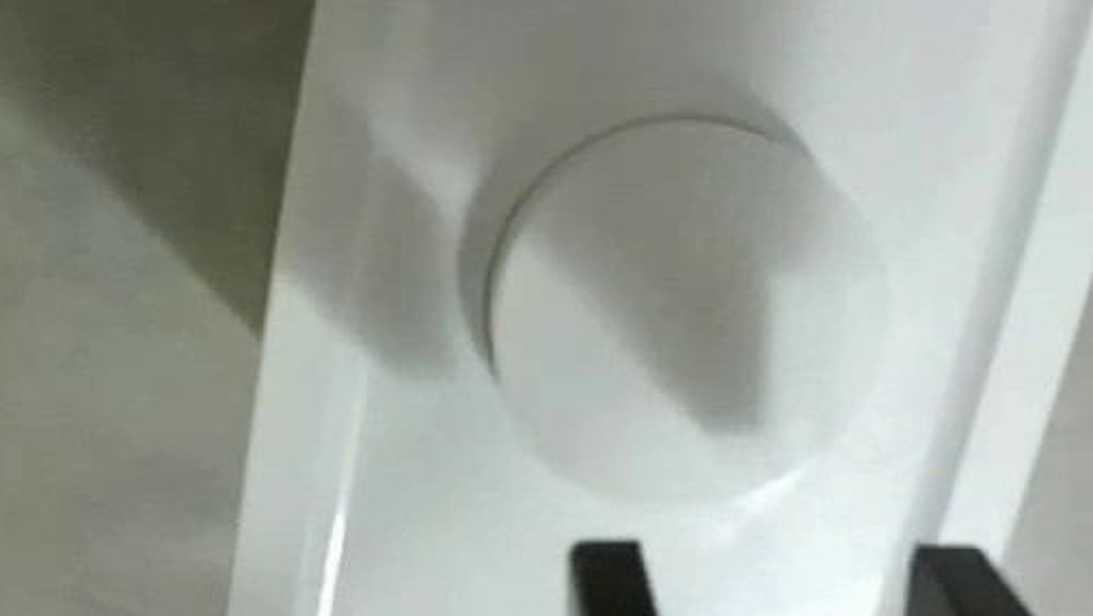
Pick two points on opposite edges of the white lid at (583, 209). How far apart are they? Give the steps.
True span ≈ 11.0 cm
Opposite edges: (292, 147), (1080, 315)
Span in pixels = √((1080 - 292)² + (315 - 147)²) = 806 px
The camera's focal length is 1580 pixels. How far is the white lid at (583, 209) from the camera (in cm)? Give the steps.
Distance from the camera = focal length · true span / span in pixels = 1580 · 11.0 / 806 = 21.6 cm
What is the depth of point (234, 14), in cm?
34.8
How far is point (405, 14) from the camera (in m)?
0.206
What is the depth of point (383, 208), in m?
0.206
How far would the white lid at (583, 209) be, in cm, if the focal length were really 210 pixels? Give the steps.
Distance from the camera = focal length · true span / span in pixels = 210 · 11.0 / 806 = 2.9 cm
